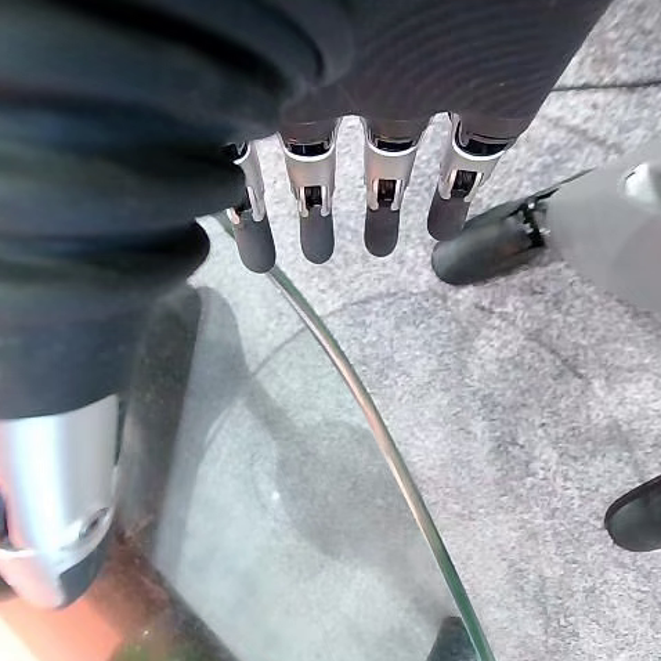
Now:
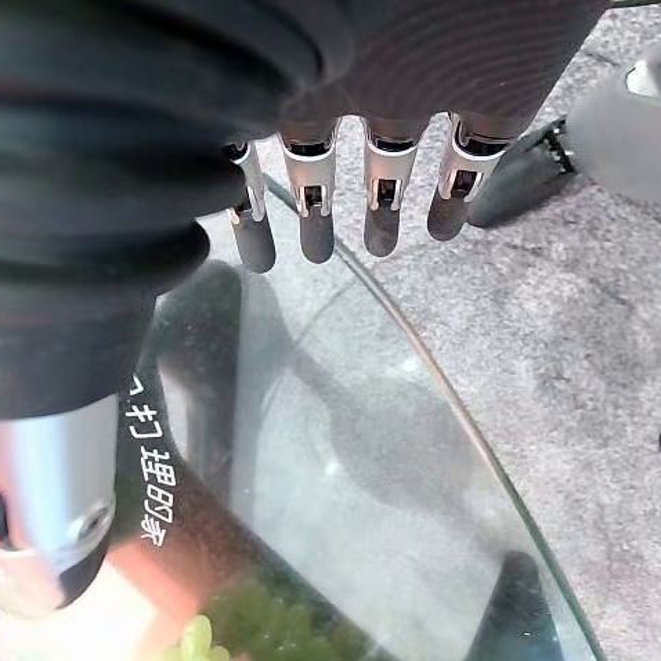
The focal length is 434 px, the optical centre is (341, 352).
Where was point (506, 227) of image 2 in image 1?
[476, 288]
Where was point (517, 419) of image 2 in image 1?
[469, 480]
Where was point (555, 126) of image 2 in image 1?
[530, 201]
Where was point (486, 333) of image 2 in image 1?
[446, 389]
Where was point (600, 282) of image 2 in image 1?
[561, 354]
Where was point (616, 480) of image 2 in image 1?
[559, 553]
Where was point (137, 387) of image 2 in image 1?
hidden
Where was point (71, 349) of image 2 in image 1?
on the gripper
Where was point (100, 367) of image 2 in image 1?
on the gripper
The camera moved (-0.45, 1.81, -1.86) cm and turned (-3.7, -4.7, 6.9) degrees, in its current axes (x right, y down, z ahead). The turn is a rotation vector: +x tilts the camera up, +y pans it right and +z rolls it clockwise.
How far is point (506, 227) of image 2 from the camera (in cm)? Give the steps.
Match in image 1: (476, 288)
Lens distortion: small
Corrected for the turn = (476, 288) rotated by (3.7, 4.7, -6.9) degrees = (507, 238)
Parallax in y = 238 - 227 = 11 px
Pixels from centre = 238 - 352 = -114 px
Depth = (focal length × move down - pixels from centre × move ahead) / parallax = (434 × 1.81 - (-114) × (-1.86)) / 11 = (785.54 - 212.04) / 11 = 573.5 / 11 = 52.1 cm
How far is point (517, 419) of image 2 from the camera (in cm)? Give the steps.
Match in image 1: (469, 480)
Lens distortion: small
Corrected for the turn = (469, 480) rotated by (3.7, 4.7, -6.9) degrees = (519, 435)
Parallax in y = 435 - 419 = 16 px
Pixels from centre = 435 - 352 = 83 px
Depth = (focal length × move down - pixels from centre × move ahead) / parallax = (434 × 1.81 - 83 × (-1.86)) / 16 = (785.54 - (-154.38)) / 16 = 939.92 / 16 = 58.7 cm
